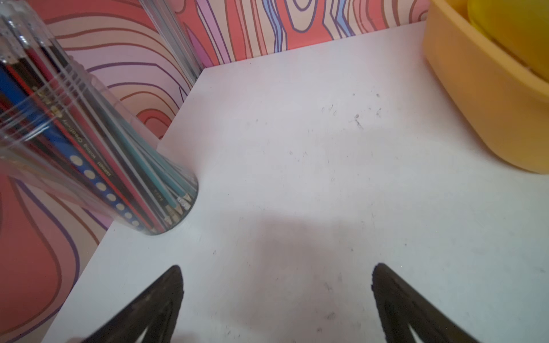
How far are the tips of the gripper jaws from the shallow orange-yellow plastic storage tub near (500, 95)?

Approximately 193 millimetres

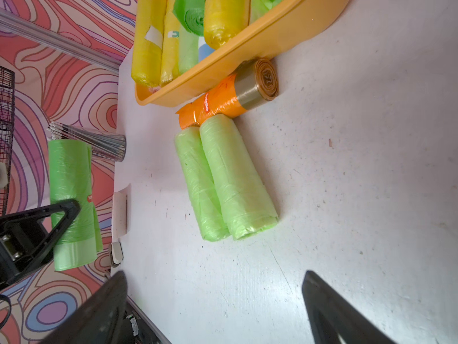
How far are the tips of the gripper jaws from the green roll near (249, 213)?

Approximately 103 millimetres

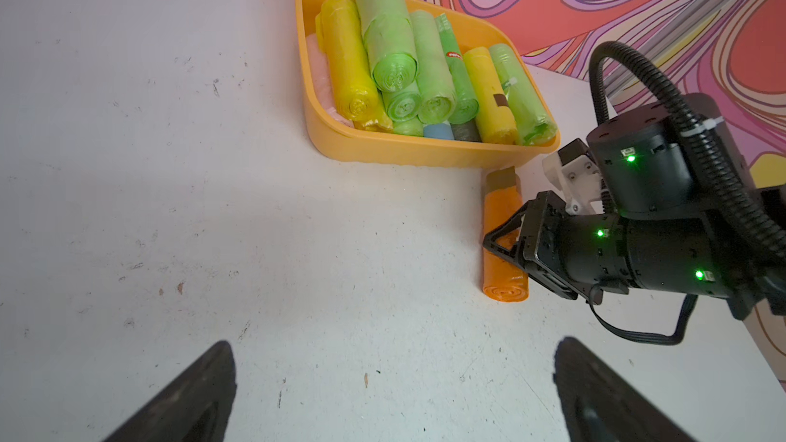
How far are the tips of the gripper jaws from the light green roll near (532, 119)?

Approximately 374 millimetres

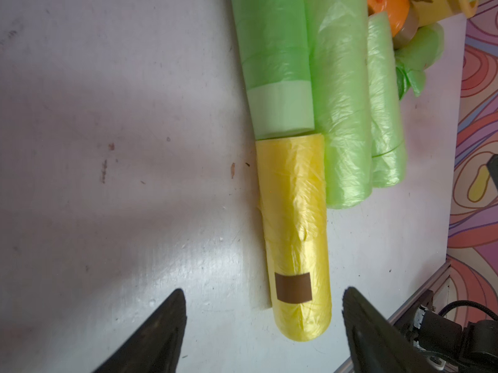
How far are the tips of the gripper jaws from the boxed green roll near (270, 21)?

Approximately 132 millimetres

